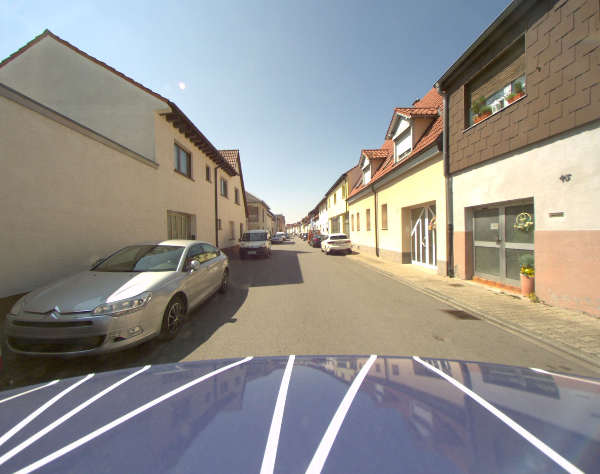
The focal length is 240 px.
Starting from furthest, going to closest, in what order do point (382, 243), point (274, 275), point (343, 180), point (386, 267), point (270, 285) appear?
point (343, 180)
point (382, 243)
point (386, 267)
point (274, 275)
point (270, 285)

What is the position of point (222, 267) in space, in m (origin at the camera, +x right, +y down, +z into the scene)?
(-2.08, 0.81, 6.34)

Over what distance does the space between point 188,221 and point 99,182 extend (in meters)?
5.42

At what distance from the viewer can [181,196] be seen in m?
9.74

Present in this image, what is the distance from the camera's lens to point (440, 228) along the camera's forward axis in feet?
25.6

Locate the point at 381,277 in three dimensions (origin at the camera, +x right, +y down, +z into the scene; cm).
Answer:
(306, 152, 926)

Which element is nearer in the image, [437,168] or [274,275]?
[437,168]

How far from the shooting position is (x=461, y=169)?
268 inches

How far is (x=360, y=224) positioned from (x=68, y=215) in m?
15.4

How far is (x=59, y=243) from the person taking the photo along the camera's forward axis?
458 centimetres

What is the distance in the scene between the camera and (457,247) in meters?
7.19

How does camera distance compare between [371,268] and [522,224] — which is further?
[371,268]

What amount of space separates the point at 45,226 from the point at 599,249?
940 centimetres

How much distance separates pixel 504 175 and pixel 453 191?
5.64 ft

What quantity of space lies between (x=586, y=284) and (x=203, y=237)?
1252cm

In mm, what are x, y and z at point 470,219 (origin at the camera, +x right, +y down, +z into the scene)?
(4710, -491, 6835)

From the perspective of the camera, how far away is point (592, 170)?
13.1ft

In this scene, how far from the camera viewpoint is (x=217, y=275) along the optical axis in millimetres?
5655

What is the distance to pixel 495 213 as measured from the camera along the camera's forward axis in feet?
19.9

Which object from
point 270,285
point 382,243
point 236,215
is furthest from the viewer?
point 236,215

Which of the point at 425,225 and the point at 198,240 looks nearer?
the point at 425,225

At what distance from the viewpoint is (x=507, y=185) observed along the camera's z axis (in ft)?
18.0

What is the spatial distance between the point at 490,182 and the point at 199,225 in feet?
36.3
